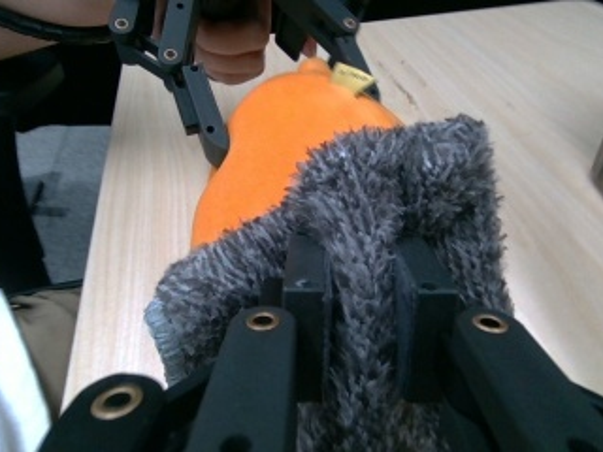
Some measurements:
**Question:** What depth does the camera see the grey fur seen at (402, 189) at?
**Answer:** around 0.083 meters

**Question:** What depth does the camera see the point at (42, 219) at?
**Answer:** around 1.254 meters

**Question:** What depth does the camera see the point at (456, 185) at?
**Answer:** around 0.081 meters

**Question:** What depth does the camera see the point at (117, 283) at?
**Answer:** around 0.238 meters

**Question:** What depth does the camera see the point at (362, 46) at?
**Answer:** around 0.455 meters

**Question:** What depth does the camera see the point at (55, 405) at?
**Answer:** around 0.268 meters

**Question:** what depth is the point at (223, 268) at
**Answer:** around 0.084 meters

